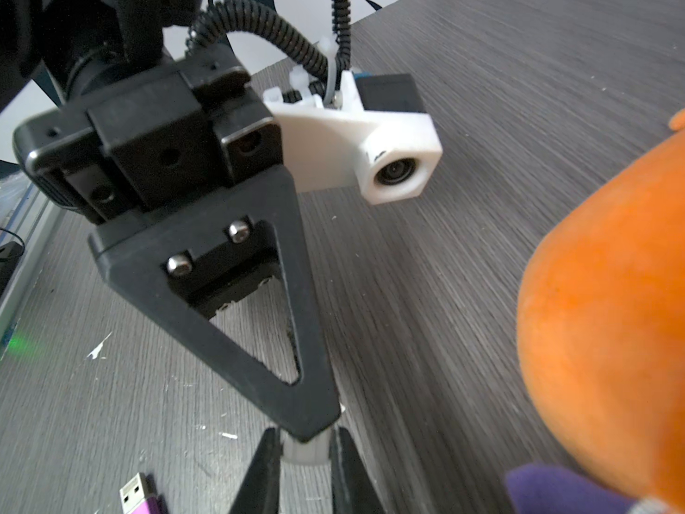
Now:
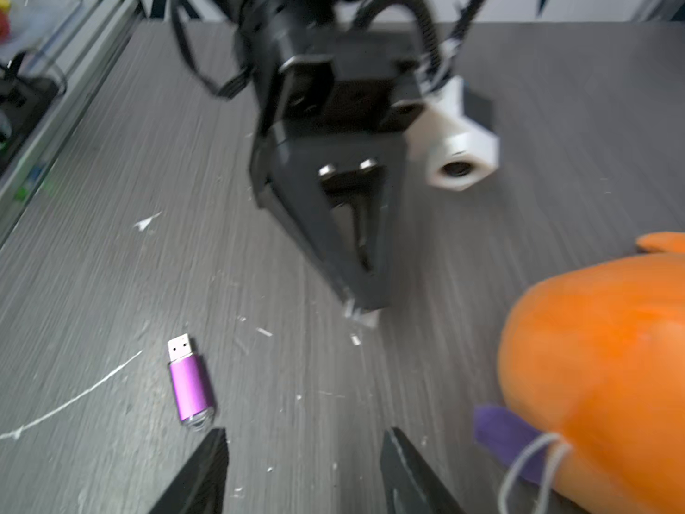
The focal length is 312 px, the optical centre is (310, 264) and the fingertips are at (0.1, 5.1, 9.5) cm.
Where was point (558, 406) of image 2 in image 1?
[635, 451]
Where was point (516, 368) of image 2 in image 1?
[550, 393]
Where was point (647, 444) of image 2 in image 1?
out of view
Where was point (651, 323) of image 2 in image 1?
out of view
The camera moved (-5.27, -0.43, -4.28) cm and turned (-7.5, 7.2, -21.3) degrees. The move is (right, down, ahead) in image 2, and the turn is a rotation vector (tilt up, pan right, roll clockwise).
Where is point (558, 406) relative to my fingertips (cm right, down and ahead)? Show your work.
Match in image 1: (635, 451)
Lens distortion: small
Without the rotation = (635, 451) rotated by (7.5, -7.2, 21.3) degrees = (477, 465)
Shift in x = 477 − 558 = -81 px
Pixels from centre = 477 − 310 = 167 px
Depth = (focal length × move right − pixels from centre × move ahead) / shift = (312 × (-5.27) − 167 × (-4.28)) / (-81) = (-1644.24 − (-714.76)) / (-81) = -929.48 / (-81) = 11.5 cm
Right of the camera ≈ 9.2 cm
Down from the camera ≈ 4.9 cm
Offset = (right, down, depth) − fingertips = (9.2, 4.9, 11.5) − (0.1, 5.1, 9.5) = (9.1, -0.2, 2.0) cm
Is that point where the fingertips would close? no
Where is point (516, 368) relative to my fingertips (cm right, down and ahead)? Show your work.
Match in image 1: (550, 393)
Lens distortion: small
Without the rotation = (550, 393) rotated by (7.5, -7.2, 21.3) degrees = (436, 402)
Shift in x = 436 − 516 = -80 px
Pixels from centre = 436 − 310 = 126 px
Depth = (focal length × move right − pixels from centre × move ahead) / shift = (312 × (-5.27) − 126 × (-4.28)) / (-80) = (-1644.24 − (-539.28)) / (-80) = -1104.96 / (-80) = 13.8 cm
Right of the camera ≈ 9.2 cm
Down from the camera ≈ 4.3 cm
Offset = (right, down, depth) − fingertips = (9.2, 4.3, 13.8) − (0.1, 5.1, 9.5) = (9.1, -0.8, 4.3) cm
Is that point where the fingertips would close? no
